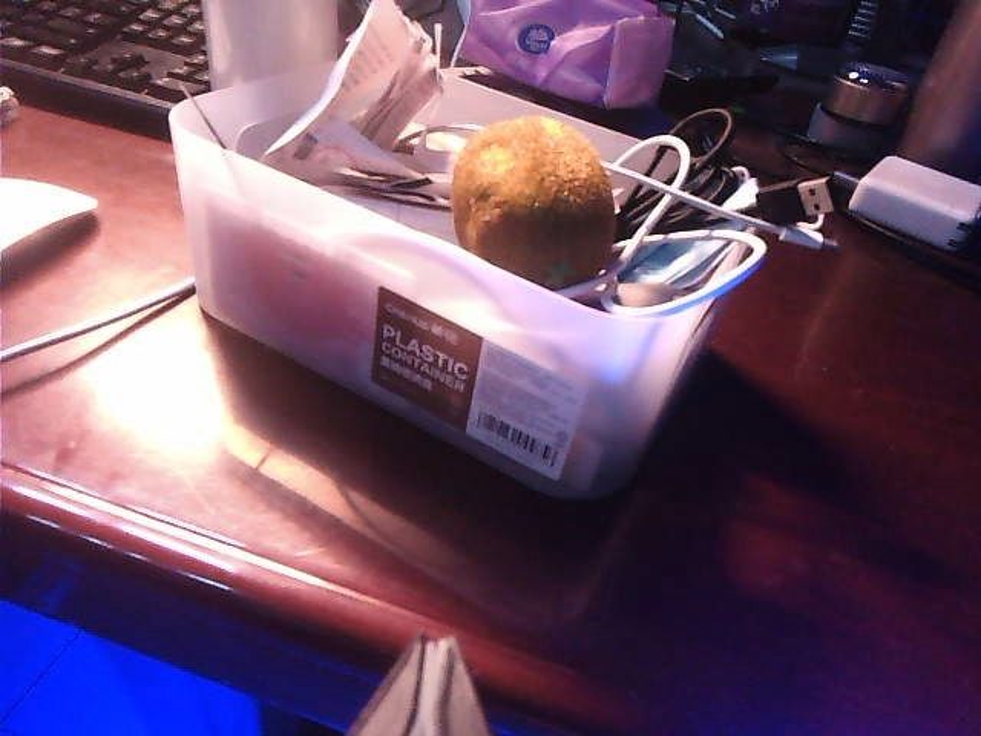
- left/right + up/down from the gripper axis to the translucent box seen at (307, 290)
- left 0.069m / down 0.025m
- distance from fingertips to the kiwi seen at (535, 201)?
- about 0.171m
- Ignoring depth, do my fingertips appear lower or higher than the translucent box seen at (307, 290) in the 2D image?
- lower
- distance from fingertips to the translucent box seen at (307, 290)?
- about 0.200m
